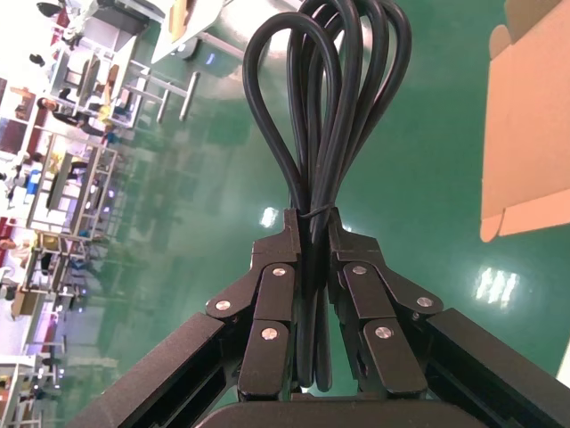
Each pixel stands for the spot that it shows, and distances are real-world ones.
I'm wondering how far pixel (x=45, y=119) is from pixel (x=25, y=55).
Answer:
2.7 ft
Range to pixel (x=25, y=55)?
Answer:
15.5 ft
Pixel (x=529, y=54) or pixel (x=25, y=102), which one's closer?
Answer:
pixel (x=529, y=54)
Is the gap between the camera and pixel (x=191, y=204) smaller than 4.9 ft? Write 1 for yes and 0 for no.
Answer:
0
